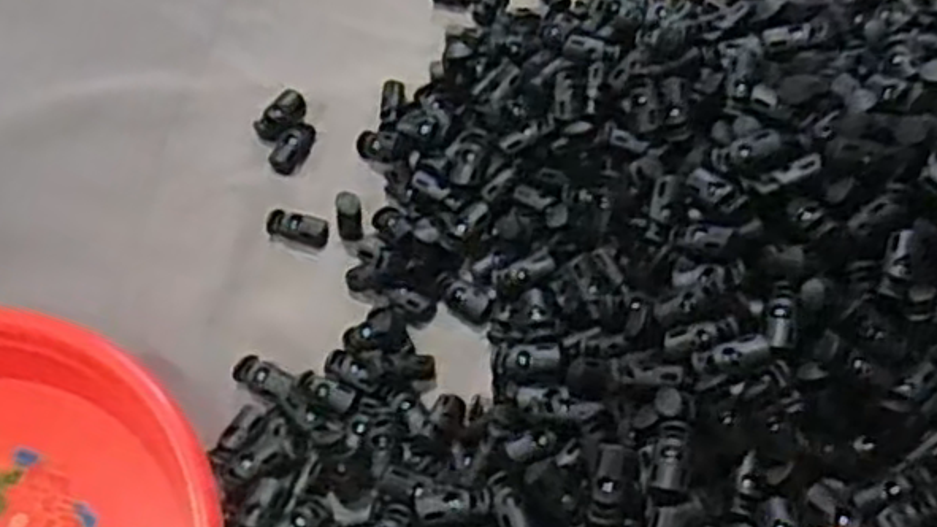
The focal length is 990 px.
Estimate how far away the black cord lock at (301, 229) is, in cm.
45.3
